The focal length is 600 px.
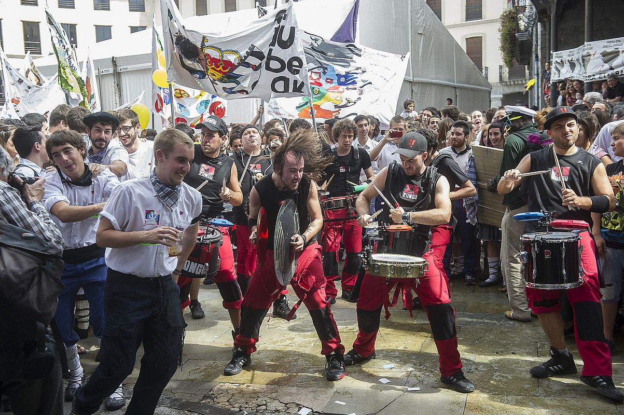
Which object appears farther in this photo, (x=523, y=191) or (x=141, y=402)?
(x=523, y=191)

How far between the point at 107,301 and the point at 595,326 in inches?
140

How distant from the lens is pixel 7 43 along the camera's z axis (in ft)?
155

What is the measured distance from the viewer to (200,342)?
6.18m

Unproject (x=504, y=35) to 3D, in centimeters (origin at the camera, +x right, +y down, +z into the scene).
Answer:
(997, -890, 3122)

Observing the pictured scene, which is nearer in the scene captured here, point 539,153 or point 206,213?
point 539,153

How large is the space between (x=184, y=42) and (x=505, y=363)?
565 cm

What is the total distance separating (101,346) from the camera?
12.5ft

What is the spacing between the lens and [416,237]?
16.6 ft

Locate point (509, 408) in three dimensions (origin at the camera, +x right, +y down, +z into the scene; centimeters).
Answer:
(144, 146, 438)

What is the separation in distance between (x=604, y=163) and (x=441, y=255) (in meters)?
1.89

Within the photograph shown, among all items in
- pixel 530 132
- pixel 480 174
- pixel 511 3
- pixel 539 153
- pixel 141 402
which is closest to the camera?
pixel 141 402

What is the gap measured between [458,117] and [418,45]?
44.5ft

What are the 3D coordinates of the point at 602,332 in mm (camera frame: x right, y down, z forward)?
(2212, 950, 4590)

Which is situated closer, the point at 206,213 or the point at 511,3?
the point at 206,213

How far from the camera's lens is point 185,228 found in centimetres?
418

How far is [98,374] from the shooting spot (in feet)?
12.4

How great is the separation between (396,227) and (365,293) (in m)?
0.70

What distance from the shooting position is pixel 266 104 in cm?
1040

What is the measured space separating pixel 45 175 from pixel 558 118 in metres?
4.03

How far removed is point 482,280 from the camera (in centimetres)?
813

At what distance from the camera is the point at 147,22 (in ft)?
174

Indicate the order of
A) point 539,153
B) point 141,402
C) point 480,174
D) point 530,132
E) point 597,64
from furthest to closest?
point 597,64
point 480,174
point 530,132
point 539,153
point 141,402
